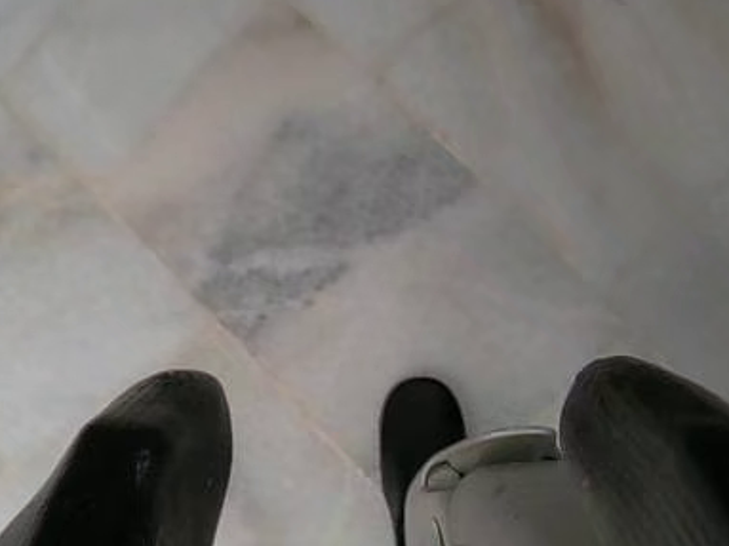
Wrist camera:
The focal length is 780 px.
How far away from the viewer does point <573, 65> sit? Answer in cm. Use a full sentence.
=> The camera is separated from point <573, 65> by 70.7 cm.
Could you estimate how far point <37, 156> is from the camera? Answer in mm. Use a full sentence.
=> The estimated depth of point <37, 156> from the camera is 722 mm.
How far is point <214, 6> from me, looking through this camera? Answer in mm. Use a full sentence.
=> Looking through the camera, point <214, 6> is about 736 mm away.
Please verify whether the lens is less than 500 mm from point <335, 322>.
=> No
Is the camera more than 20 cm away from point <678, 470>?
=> No
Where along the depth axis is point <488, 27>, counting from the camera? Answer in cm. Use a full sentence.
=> From the lens, point <488, 27> is about 71.7 cm away.
